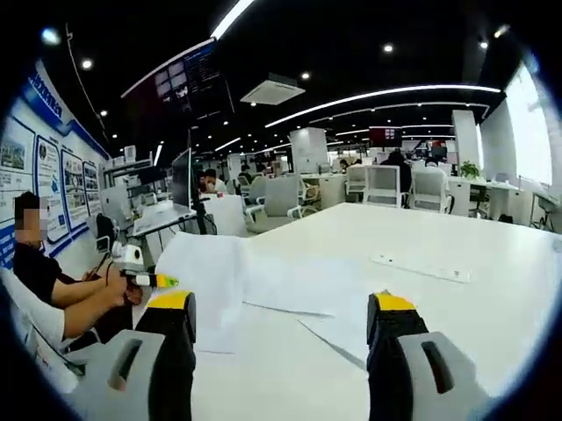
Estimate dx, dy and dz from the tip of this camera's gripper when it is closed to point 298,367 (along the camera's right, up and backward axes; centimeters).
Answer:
(1.2, -16.0, -6.0)

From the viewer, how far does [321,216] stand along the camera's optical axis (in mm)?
919

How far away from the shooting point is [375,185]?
2127mm

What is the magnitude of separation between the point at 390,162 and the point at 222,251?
237.5cm

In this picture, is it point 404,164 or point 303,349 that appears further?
point 404,164

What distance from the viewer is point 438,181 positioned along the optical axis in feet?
5.14

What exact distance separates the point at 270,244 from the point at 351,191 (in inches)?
127.79

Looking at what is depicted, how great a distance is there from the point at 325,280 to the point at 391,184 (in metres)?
2.03

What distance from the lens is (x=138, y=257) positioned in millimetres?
348

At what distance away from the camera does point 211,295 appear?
0.34 metres

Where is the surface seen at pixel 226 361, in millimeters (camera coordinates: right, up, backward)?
(-82, -225, -201)

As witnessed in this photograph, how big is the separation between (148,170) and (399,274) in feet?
15.82

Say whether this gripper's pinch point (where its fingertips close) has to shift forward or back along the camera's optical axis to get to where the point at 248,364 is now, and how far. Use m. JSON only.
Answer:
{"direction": "forward", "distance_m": 0.071}

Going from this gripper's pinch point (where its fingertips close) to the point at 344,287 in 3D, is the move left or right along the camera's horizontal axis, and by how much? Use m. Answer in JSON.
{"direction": "right", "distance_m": 0.125}

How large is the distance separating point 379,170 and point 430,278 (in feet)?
6.54

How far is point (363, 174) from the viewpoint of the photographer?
3317 millimetres

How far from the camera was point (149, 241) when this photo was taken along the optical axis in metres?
1.41

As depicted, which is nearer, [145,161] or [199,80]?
[199,80]

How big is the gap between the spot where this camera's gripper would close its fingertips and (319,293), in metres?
0.26

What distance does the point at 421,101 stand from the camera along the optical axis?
10.418ft

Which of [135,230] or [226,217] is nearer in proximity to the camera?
[135,230]

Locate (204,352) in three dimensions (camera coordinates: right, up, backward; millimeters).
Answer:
(-125, -226, -216)

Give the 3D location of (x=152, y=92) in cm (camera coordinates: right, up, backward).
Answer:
(-58.4, 54.6, -54.6)

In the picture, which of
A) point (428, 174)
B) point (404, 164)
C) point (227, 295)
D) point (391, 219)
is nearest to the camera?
point (227, 295)

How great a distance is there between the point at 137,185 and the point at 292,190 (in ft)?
12.57

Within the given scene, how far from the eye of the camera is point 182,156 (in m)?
0.68

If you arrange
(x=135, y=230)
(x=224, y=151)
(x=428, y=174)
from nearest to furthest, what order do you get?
(x=135, y=230) < (x=428, y=174) < (x=224, y=151)
